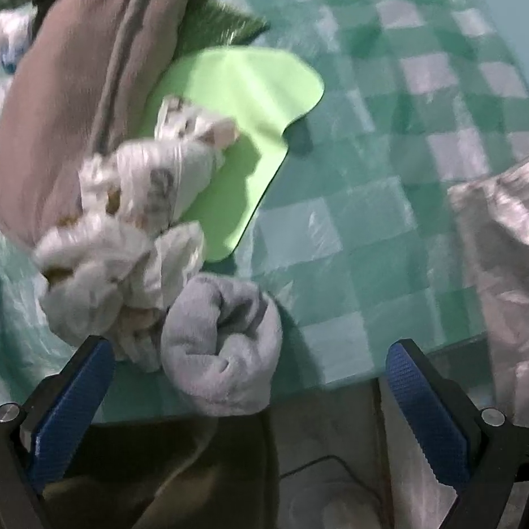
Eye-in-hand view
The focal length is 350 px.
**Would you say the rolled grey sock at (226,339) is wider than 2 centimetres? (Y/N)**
Y

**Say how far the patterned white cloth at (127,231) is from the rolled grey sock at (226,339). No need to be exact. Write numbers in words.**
Six centimetres

